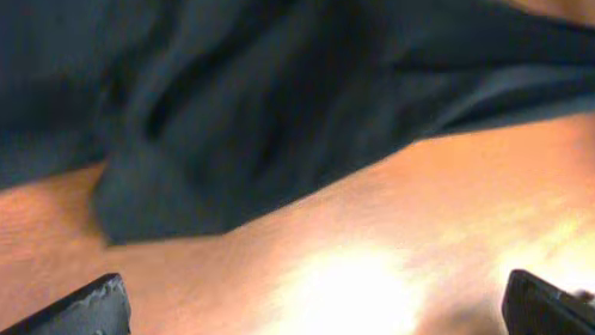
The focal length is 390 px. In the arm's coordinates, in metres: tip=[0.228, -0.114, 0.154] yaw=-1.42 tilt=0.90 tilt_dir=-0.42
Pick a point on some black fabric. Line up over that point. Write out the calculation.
Black fabric: at (237, 64)
Spot straight below the gripper: (157, 271)
Error right in the image ~ 0.039 m
Error up in the image ~ 0.148 m
Image right, in the arm's axes = (cos(yaw), sin(yaw)) = (cos(-1.42), sin(-1.42)) = (0.150, -0.989)
Image up, in the arm's axes = (-sin(yaw), cos(yaw)) = (0.989, 0.150)
Move = error right * image right + error up * image up = 0.039 * (0.150, -0.989) + 0.148 * (0.989, 0.150) = (0.152, -0.016) m
Goal = tip + move = (0.228, -0.114) + (0.152, -0.016) = (0.380, -0.130) m
Length of the move = sqrt(0.152**2 + (-0.016)**2) = 0.153 m
Lined up before moving (within 0.02 m)? 0.153 >= 0.02, so no
